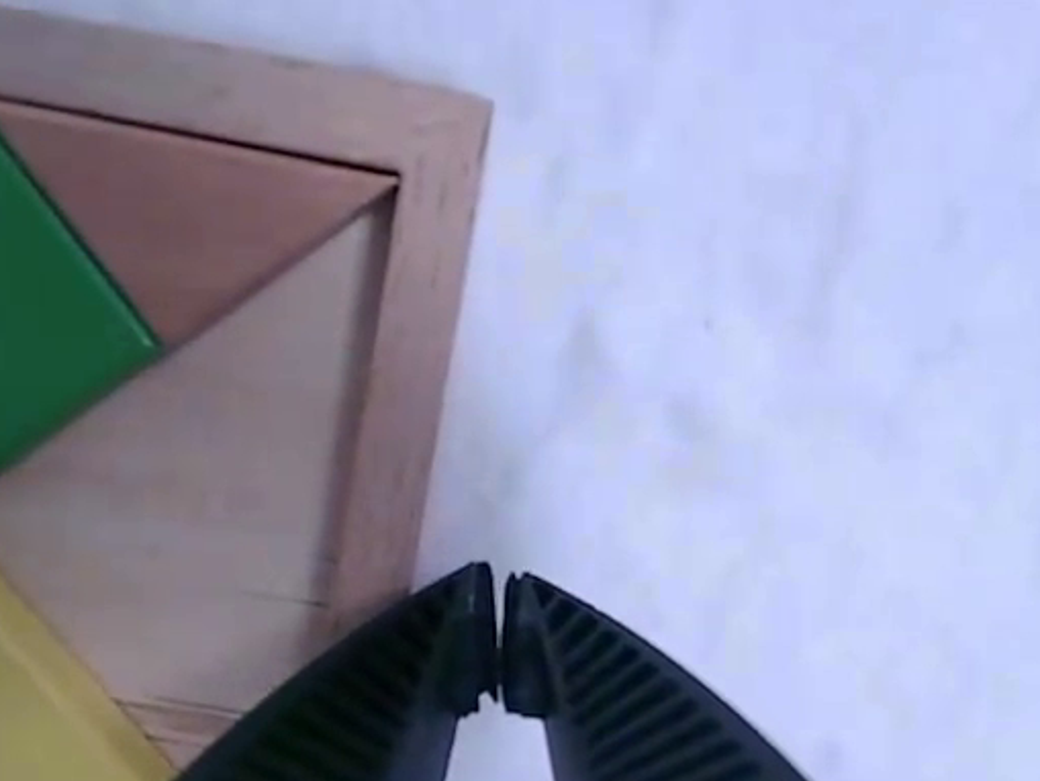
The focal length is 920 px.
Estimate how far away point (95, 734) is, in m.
0.123
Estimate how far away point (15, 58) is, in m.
0.110
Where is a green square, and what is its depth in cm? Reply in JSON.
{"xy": [5, 330], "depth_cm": 11.4}
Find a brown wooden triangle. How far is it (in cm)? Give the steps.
Position in the image: (191, 221)
Edges: (153, 329), (189, 138)
Apparent span = sqrt((189 - 153)^2 + (329 - 138)^2) = 194 px
True span: about 2.4 cm
Depth = focal length * true span / apparent span = 920 * 2.4 / 194 = 11.4 cm
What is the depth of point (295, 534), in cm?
12.7
